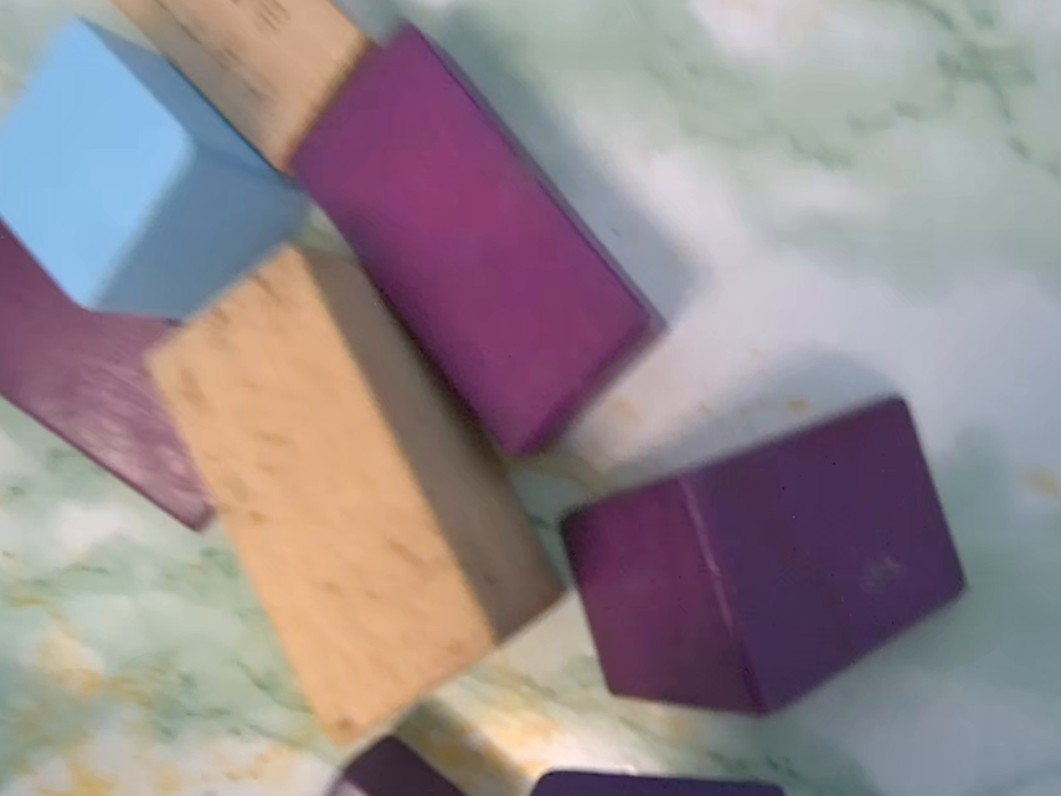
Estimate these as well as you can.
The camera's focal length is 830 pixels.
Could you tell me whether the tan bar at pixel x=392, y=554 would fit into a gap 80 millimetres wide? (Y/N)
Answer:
Y.
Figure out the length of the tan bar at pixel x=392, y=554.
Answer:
I'd guess 59 millimetres.
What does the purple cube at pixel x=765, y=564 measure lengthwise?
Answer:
54 millimetres or so.
